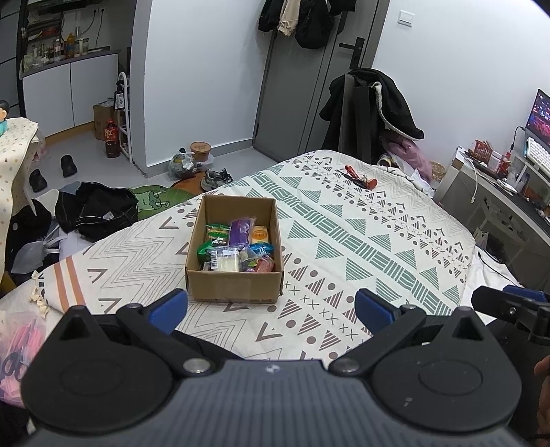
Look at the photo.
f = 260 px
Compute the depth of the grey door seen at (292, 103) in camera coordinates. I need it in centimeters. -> 161.4
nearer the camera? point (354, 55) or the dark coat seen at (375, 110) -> dark coat seen at (375, 110)
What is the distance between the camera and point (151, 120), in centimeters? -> 126.1
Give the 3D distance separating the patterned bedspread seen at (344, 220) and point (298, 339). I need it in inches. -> 15.1
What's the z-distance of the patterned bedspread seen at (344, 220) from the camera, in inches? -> 26.6
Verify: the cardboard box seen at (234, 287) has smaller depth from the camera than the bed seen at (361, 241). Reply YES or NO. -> YES
